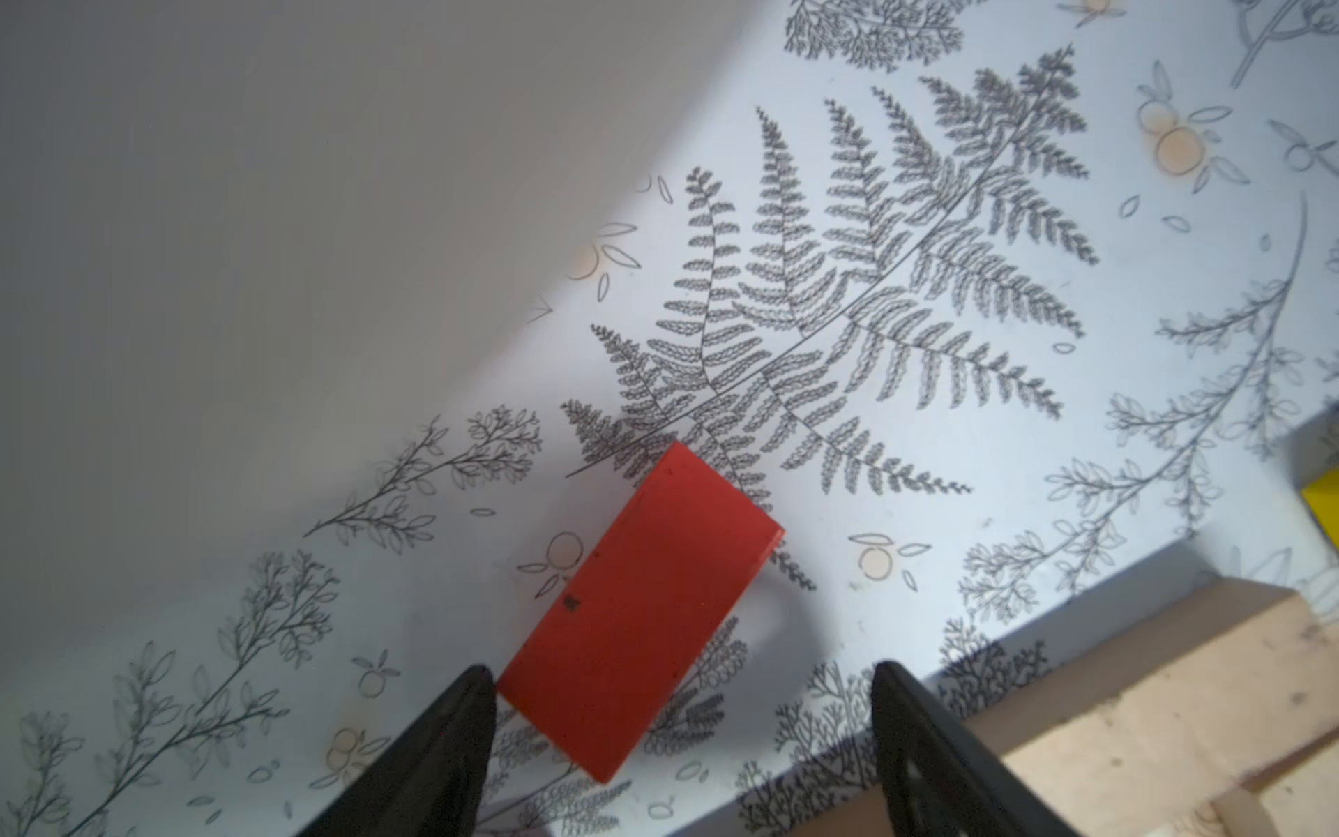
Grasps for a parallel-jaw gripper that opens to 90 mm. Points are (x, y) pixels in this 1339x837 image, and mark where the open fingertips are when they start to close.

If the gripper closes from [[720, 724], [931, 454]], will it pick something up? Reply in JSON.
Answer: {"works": false, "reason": "misses"}

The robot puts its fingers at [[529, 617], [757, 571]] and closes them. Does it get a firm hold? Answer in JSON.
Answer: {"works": false, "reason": "too_narrow"}

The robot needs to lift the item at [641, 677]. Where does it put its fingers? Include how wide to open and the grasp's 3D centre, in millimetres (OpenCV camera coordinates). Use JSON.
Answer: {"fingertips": [[554, 517], [736, 672]], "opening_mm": 52, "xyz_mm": [-7, 38, 106]}

